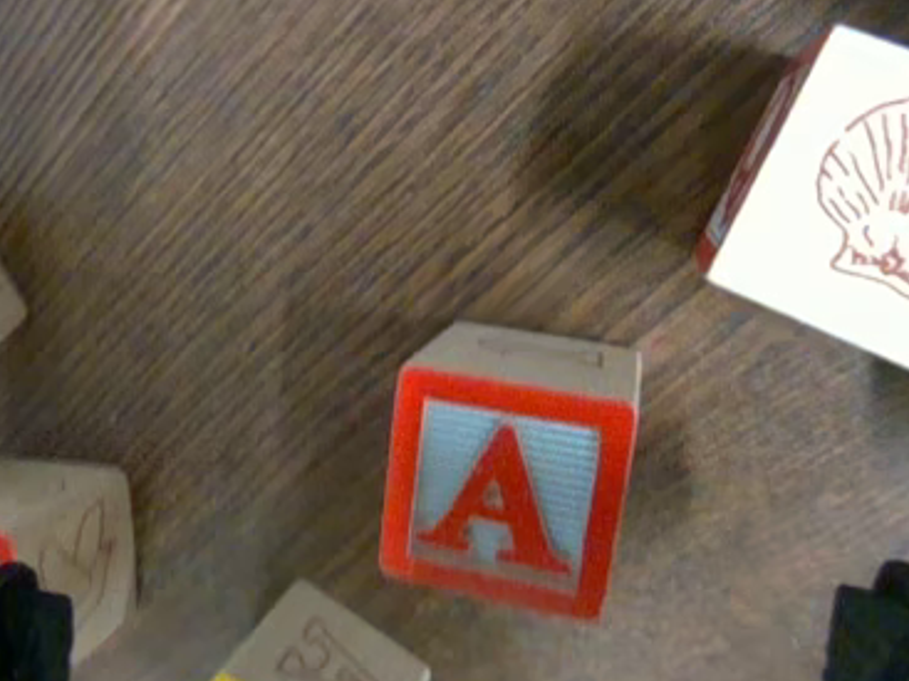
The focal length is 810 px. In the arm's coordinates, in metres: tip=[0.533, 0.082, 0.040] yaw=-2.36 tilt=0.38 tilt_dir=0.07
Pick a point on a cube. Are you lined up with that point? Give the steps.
Cube: at (516, 417)
Spot straight below the gripper: (432, 568)
Offset right in the picture ≈ 0.011 m
Offset up in the picture ≈ 0.022 m
Picture right, in the arm's axes = (cos(yaw), sin(yaw)) = (cos(-2.36), sin(-2.36)) = (-0.710, -0.704)
Picture up, in the arm's axes = (-sin(yaw), cos(yaw)) = (0.704, -0.710)
Move = offset right · picture right + offset up · picture up = 0.011 · (-0.710, -0.704) + 0.022 · (0.704, -0.710) = (0.008, -0.023) m
New position = tip + move = (0.533, 0.082) + (0.008, -0.023) = (0.541, 0.059) m
Length of the move = √(0.008² + (-0.023)²) = 0.024 m
Lined up (within 0.02 m)? 0.024 ≥ 0.02, so no
